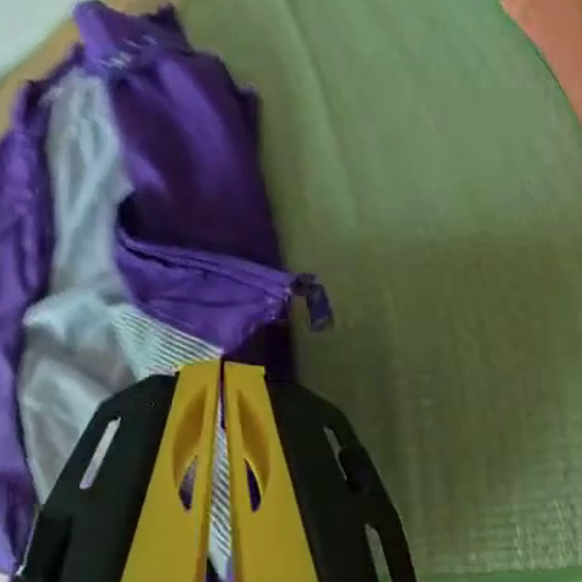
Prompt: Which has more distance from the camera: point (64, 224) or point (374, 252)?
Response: Point (64, 224), it's more distant.

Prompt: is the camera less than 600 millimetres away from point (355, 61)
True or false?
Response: true

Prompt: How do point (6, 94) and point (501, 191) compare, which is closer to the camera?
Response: Point (501, 191) is the nearer one.

